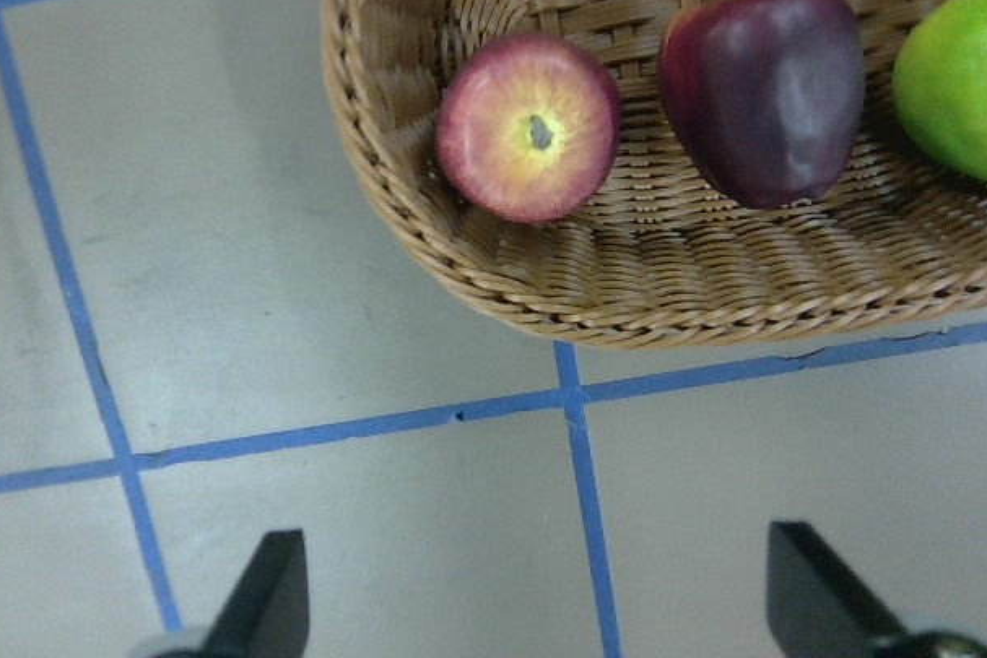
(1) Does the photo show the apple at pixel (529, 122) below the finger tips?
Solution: no
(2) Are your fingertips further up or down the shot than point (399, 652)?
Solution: up
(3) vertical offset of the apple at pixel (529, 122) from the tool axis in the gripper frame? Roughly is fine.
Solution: up: 10 cm
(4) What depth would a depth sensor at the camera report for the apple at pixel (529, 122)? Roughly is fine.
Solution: approx. 28 cm
